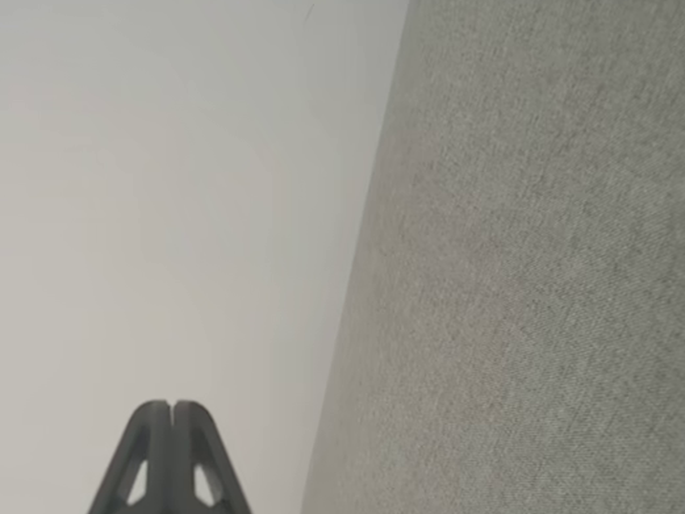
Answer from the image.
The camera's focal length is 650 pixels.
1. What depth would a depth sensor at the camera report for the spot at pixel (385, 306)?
Close to 35.6 centimeters.
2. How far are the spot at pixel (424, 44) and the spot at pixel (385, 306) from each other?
The distance is about 12.9 centimeters.
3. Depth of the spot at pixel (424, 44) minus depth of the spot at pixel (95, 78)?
My estimate is -16.5 centimeters.
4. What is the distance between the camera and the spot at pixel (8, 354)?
That's 53.4 centimeters.
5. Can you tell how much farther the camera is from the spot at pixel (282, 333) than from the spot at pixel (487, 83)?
Depth difference is 34.2 centimeters.
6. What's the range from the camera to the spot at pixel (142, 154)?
Close to 52.6 centimeters.
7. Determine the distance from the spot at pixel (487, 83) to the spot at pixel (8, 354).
Roughly 46.3 centimeters in a straight line.
